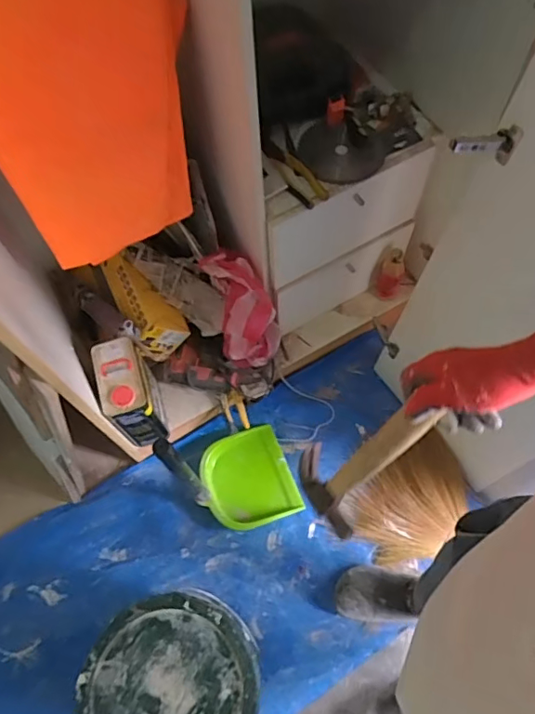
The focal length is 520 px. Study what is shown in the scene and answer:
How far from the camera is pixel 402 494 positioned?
1.30m

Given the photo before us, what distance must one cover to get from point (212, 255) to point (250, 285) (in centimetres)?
10.7

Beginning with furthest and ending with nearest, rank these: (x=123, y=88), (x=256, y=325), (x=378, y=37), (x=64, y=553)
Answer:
(x=64, y=553)
(x=256, y=325)
(x=378, y=37)
(x=123, y=88)

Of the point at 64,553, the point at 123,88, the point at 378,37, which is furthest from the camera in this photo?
the point at 64,553

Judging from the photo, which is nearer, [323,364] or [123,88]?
[123,88]

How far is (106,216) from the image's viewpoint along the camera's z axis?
3.042 ft

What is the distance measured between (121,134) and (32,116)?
13.3 centimetres

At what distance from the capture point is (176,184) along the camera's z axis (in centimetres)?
97.2

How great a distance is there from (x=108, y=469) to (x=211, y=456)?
0.30 m

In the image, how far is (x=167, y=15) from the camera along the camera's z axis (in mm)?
708

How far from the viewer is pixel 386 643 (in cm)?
119.5

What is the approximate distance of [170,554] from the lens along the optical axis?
1.28m

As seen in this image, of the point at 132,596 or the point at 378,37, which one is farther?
the point at 132,596

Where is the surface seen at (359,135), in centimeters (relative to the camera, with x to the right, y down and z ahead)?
(18.0, -43.2, 102.2)

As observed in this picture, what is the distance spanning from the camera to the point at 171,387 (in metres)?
1.33

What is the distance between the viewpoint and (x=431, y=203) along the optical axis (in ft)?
3.92

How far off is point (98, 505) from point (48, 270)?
0.61 metres

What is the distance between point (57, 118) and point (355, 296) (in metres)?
0.85

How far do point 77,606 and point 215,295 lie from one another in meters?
0.82

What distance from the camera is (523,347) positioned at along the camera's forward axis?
1.640 ft

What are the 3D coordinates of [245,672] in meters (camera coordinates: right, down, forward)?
(-0.037, 0.541, 0.900)

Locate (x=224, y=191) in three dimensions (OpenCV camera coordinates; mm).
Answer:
(-85, -327, 1035)

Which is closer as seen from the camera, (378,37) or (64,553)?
(378,37)
